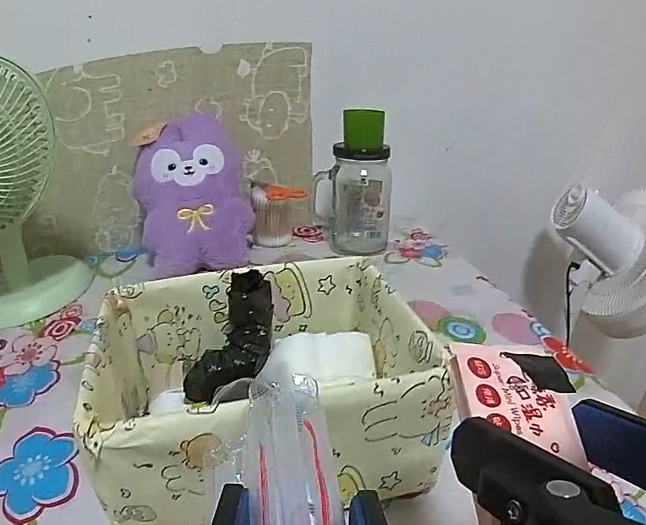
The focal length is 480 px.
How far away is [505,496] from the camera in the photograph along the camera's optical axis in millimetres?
84

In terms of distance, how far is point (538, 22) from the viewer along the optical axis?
0.706m

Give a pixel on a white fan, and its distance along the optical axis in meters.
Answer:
(628, 257), 0.698 meters

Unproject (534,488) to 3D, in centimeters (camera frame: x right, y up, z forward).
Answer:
(4.4, -4.3, 8.3)

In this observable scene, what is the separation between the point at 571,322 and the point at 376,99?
1.655 feet

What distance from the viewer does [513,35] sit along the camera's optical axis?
708mm

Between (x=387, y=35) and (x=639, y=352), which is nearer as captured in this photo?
(x=387, y=35)

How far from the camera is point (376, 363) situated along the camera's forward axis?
32.1 cm

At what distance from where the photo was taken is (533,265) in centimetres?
90.7

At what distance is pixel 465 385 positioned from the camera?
13.2 cm

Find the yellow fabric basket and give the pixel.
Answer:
[168,468]

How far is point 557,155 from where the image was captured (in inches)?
32.35

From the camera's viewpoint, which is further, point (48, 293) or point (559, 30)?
point (559, 30)

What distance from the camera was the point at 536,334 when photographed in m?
0.453

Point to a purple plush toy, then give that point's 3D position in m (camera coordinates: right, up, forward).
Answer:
(193, 194), at (-0.151, 0.085, 0.553)

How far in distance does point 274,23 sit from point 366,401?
1.875 feet

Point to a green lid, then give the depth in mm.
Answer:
(364, 129), 570 mm

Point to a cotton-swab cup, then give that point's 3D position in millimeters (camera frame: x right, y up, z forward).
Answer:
(271, 215), at (-67, 63, 630)

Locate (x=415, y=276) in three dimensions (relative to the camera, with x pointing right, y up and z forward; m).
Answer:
(0.109, -0.015, 0.564)

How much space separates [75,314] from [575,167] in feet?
2.913

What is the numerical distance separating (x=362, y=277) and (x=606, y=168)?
31.23 inches

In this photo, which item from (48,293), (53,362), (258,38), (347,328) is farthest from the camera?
(258,38)
